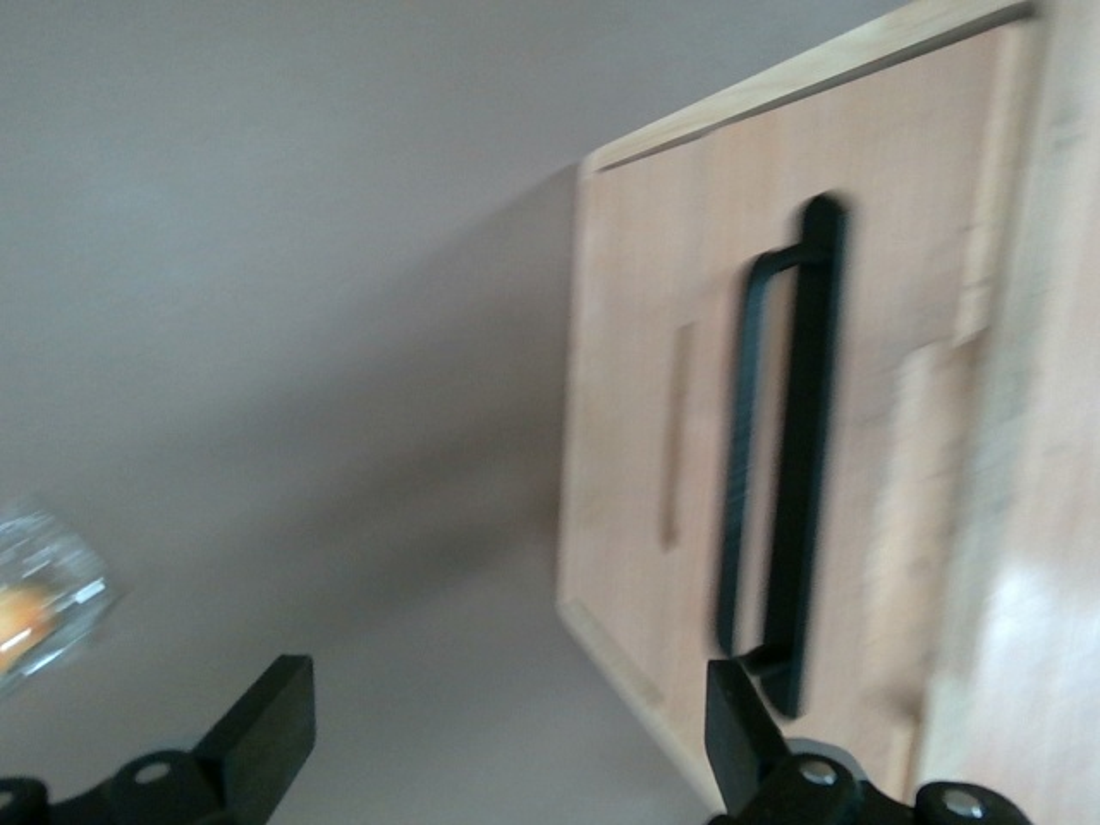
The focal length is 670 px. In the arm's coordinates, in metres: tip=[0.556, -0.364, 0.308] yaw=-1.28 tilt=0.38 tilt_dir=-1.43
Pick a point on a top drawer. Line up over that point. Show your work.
Top drawer: pixel (688, 464)
Going straight down, the gripper lands at: (365, 409)
Offset right in the image ≈ 0.132 m
Offset up in the image ≈ -0.005 m
Image right, in the arm's axes = (cos(yaw), sin(yaw)) = (cos(-1.28), sin(-1.28)) = (0.287, -0.958)
Image up, in the arm's axes = (-sin(yaw), cos(yaw)) = (0.958, 0.287)
Move = offset right · image right + offset up · image up = 0.132 · (0.287, -0.958) + (-0.005) · (0.958, 0.287) = (0.033, -0.128) m
Goal = tip + move = (0.556, -0.364) + (0.033, -0.128) = (0.589, -0.492) m
Distance to move = √(0.033² + (-0.128)²) = 0.132 m
Lined up before the move (within 0.02 m)? 0.132 ≥ 0.02, so no
